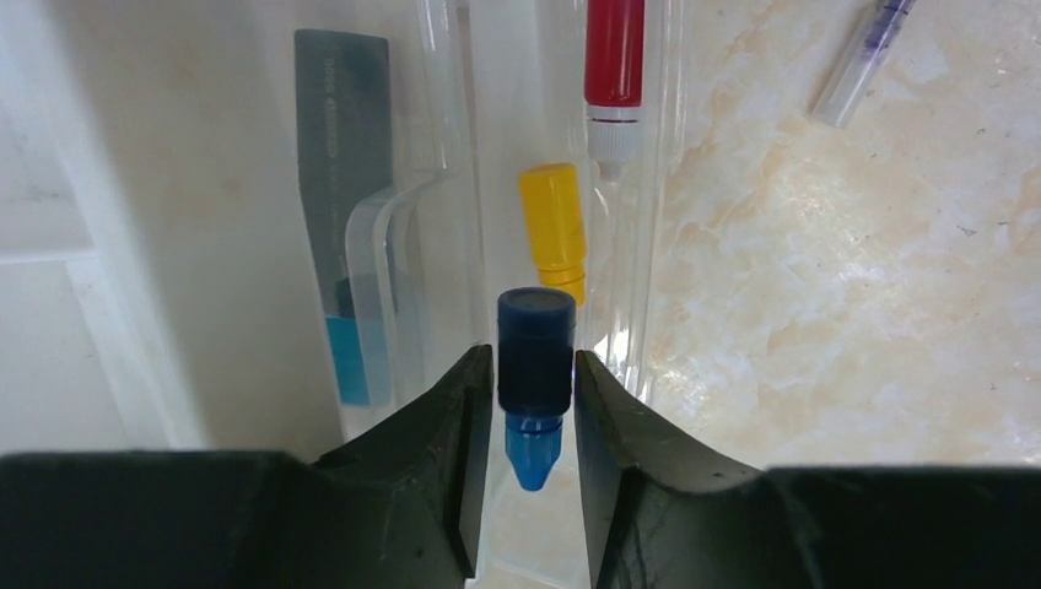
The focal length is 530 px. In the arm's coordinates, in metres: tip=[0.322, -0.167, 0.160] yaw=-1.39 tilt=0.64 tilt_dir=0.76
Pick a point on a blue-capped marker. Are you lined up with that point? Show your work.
Blue-capped marker: at (537, 309)
Where the gripper would land if lowered straight down: (529, 363)
Error right in the image ~ 0.009 m
Error up in the image ~ 0.025 m
Image right, in the arm's axes = (cos(yaw), sin(yaw)) = (cos(-1.39), sin(-1.39)) = (0.180, -0.984)
Image up, in the arm's axes = (-sin(yaw), cos(yaw)) = (0.984, 0.180)
Move = error right * image right + error up * image up = 0.009 * (0.180, -0.984) + 0.025 * (0.984, 0.180) = (0.026, -0.004) m
Goal = tip + move = (0.322, -0.167) + (0.026, -0.004) = (0.348, -0.171) m
Length of the move = sqrt(0.026**2 + (-0.004)**2) = 0.026 m
Lined up (within 0.02 m)? 0.026 >= 0.02, so no
